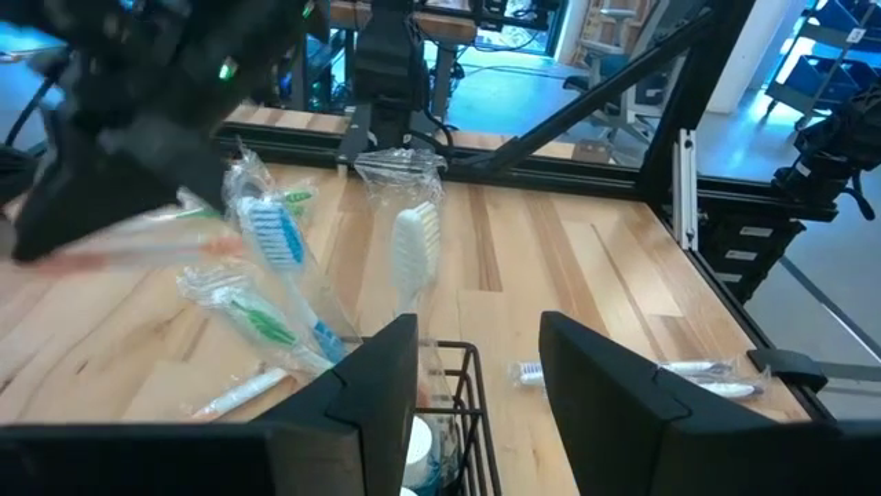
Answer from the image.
Alignment to the toothbrush near (270, 229), two components please: lateral and vertical. Answer: 6.9 cm left and 1.1 cm up
How far should the end effector advance along its axis to be level with the toothbrush near (270, 229)? Answer: ~4.8 cm
